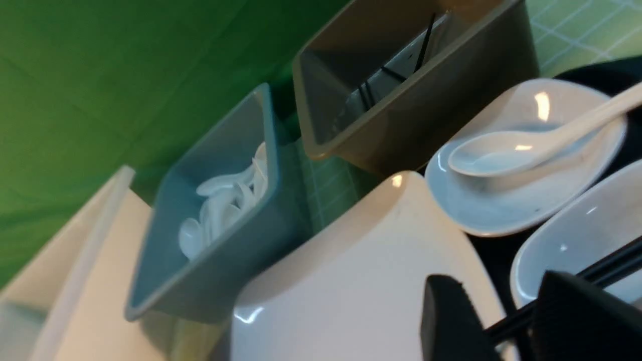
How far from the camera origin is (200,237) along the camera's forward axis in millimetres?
576

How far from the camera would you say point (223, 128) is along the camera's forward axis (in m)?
0.664

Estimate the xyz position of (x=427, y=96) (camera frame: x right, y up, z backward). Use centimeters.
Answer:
(7.6, 7.3, -35.7)

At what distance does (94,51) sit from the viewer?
0.601m

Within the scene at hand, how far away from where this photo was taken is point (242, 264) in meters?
0.467

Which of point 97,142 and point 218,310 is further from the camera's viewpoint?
point 97,142

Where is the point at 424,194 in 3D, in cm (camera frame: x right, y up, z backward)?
(7.8, -0.5, -37.8)

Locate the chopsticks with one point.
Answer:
(612, 263)

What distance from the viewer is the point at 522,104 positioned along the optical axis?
350 millimetres

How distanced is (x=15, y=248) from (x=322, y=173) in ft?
1.882

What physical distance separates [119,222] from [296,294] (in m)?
0.291

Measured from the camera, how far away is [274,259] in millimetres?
476

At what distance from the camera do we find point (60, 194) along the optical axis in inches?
28.50

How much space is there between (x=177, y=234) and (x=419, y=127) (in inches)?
14.52

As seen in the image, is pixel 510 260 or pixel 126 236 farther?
pixel 126 236

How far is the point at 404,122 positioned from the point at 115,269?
1.280 ft

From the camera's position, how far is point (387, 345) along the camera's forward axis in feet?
1.059

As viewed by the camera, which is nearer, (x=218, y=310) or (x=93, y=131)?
(x=218, y=310)
